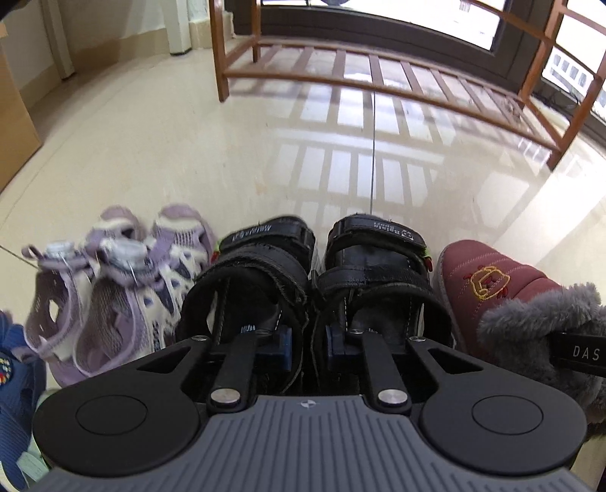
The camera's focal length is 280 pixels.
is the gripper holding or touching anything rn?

Its jaws are at the pair of black shoes, but I can't tell if it's gripping them.

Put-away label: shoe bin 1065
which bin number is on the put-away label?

Bin 1065

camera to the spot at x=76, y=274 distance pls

16.9cm.

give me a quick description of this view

A gripper is over a row of shoes on a shiny tiled floor, with a wooden rack by a window behind them.

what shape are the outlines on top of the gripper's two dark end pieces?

They're round, roughly oval from this angle.

